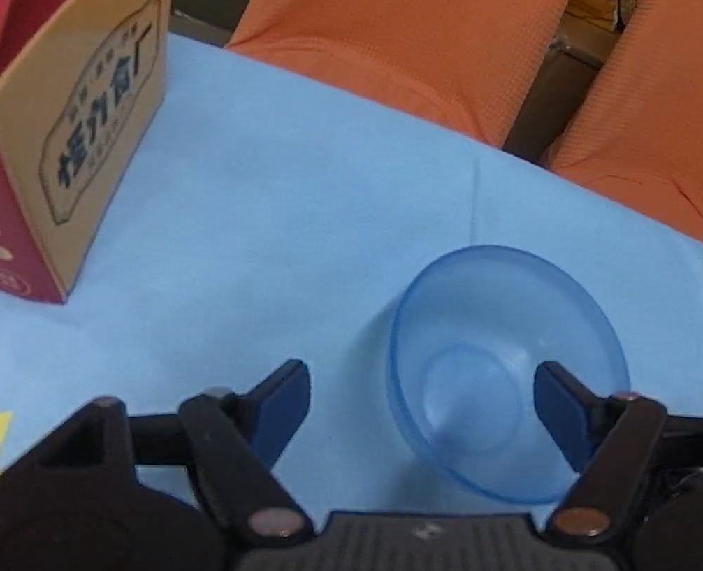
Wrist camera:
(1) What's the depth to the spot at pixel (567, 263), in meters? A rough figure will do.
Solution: Approx. 0.26 m.
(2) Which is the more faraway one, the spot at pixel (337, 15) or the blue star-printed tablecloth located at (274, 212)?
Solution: The spot at pixel (337, 15).
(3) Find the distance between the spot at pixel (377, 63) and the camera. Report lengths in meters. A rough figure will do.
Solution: Approx. 0.64 m.
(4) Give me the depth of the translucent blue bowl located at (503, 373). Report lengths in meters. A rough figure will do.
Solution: Approx. 0.22 m.
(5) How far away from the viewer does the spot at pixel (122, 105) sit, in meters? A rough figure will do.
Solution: Approx. 0.18 m.
